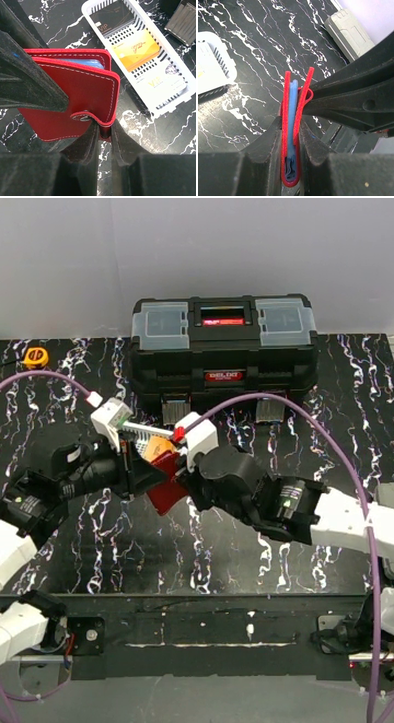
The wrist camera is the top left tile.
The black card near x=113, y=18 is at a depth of 38 centimetres.
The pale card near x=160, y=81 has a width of 7 centimetres.
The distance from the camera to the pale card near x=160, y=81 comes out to 34 centimetres.
